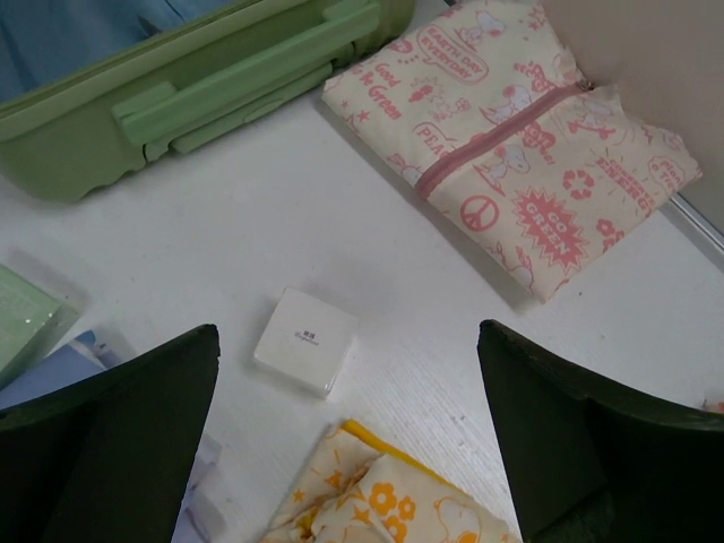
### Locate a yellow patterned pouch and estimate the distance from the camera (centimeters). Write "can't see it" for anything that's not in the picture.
<386, 498>, 26 cm

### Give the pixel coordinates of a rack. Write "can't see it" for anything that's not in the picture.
can't see it

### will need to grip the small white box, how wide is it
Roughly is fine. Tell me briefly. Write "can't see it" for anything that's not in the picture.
6 cm wide.

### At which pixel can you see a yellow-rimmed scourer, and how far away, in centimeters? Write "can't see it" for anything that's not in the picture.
can't see it

